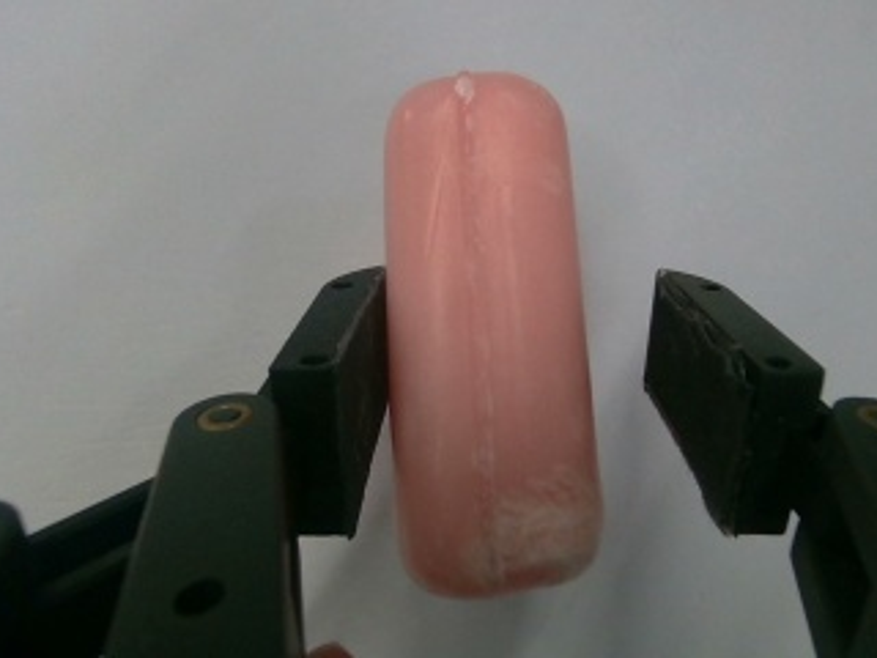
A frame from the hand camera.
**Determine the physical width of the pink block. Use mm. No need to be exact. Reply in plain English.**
The pink block measures 26 millimetres across.

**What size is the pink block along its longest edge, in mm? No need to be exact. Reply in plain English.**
At its longest, the pink block measures roughly 77 millimetres.

